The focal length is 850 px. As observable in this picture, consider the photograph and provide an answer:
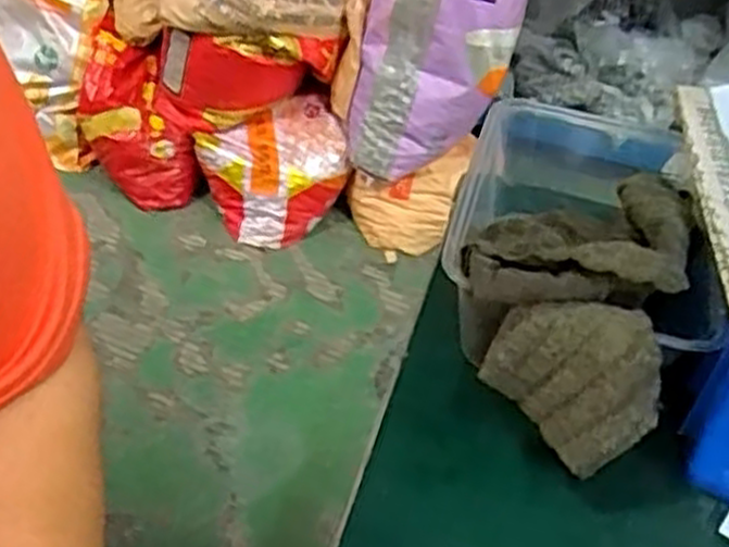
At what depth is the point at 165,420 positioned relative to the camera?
1278mm

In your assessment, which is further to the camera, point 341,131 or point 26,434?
point 341,131

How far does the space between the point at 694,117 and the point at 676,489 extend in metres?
0.16

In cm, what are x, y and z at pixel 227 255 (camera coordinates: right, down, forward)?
(-26.8, -3.6, 165.3)

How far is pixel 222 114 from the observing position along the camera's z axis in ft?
5.66

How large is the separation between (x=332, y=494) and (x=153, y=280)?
59.2 centimetres

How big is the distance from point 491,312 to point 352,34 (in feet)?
4.73

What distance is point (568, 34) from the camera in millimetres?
1976

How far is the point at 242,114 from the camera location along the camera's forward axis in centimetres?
171.8

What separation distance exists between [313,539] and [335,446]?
0.469 ft

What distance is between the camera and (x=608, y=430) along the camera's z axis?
323 mm

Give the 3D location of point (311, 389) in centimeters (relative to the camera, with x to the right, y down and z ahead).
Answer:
(-8.3, 18.1, 132.3)

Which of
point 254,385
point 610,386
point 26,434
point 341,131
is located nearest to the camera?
point 26,434

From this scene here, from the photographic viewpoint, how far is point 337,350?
1450mm

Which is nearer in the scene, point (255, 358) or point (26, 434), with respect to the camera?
point (26, 434)

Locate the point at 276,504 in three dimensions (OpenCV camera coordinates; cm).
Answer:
(-12.2, 31.9, 117.1)

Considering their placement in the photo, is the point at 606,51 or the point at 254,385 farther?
the point at 606,51

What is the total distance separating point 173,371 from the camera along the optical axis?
4.447 feet

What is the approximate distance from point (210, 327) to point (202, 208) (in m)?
0.37

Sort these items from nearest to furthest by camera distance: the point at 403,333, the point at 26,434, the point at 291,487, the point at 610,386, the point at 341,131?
the point at 26,434 → the point at 610,386 → the point at 291,487 → the point at 403,333 → the point at 341,131

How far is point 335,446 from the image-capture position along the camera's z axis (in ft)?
4.03

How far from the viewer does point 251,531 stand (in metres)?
1.14

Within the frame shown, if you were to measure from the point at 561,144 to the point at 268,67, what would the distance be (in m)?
0.58
